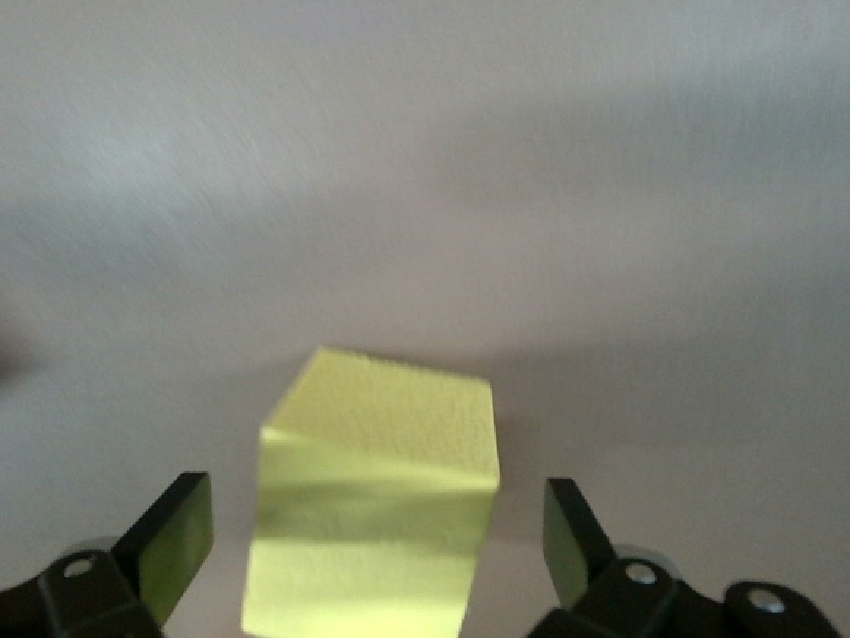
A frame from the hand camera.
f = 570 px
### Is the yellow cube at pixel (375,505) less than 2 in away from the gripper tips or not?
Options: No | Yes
Yes

